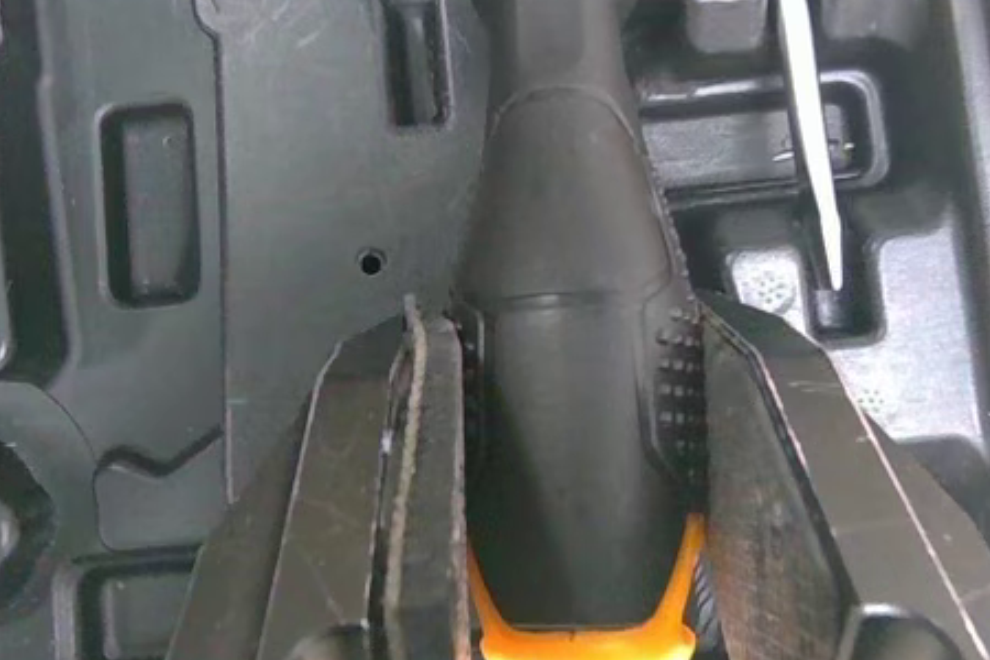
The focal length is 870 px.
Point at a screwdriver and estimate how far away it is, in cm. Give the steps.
Position in the image: (573, 295)
Edge pixels: (472, 214), (665, 203)
Apparent size = sqrt((665 - 472)^2 + (214 - 203)^2) = 193 px
True size: about 1.9 cm
Distance = focal length * true size / apparent size = 870 * 1.9 / 193 = 8.6 cm
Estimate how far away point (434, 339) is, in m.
0.079
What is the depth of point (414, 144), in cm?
11.6
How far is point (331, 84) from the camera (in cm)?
11.7
